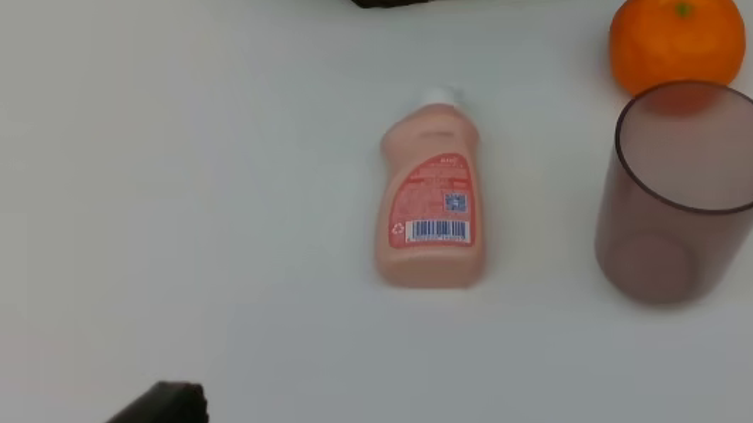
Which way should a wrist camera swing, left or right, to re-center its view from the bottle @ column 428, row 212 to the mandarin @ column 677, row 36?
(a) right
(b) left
(a)
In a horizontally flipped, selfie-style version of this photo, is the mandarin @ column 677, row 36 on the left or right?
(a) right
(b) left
(b)
